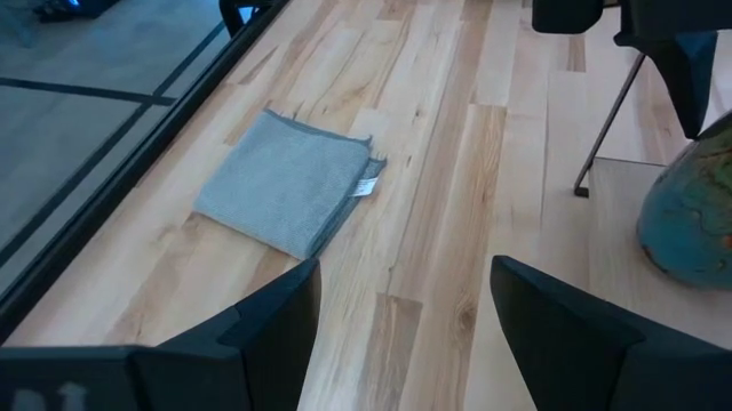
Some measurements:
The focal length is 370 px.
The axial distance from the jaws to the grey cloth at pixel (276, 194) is 27.1 cm.
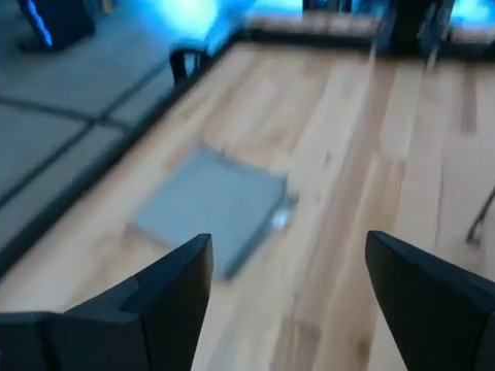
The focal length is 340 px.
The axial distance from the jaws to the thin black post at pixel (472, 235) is 23.3 cm.
